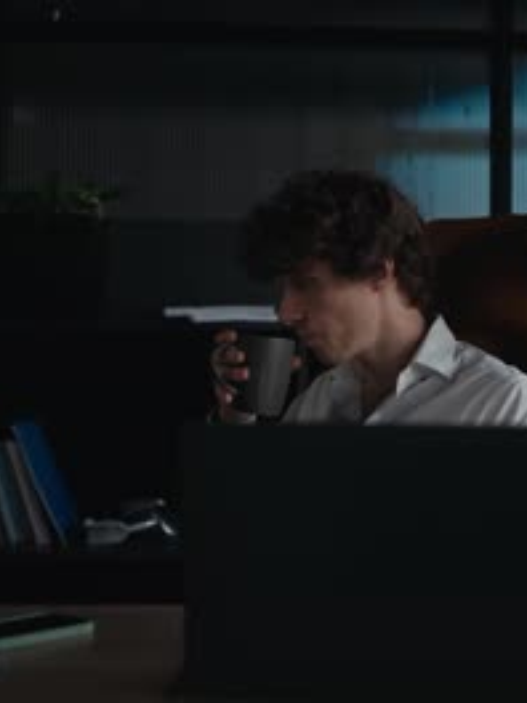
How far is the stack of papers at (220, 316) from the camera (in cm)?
243.0
